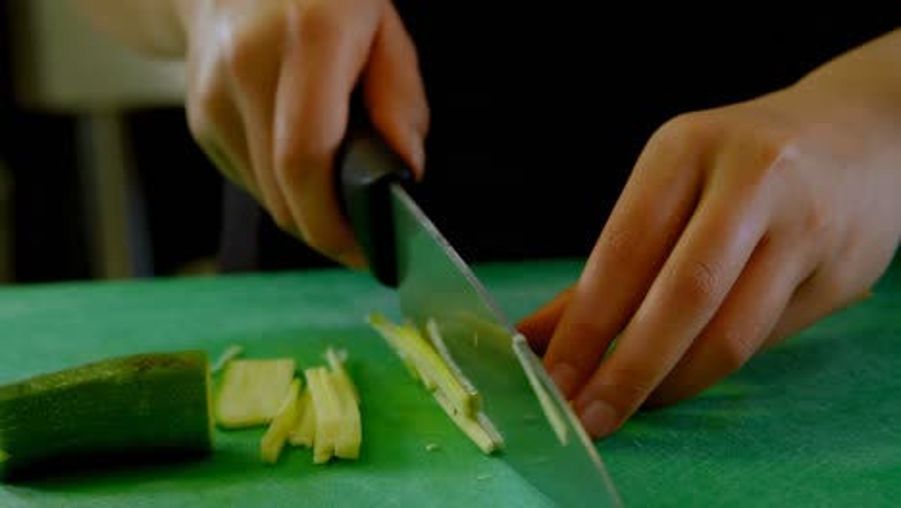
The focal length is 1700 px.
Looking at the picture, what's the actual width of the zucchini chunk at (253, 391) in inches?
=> 0.8 inches
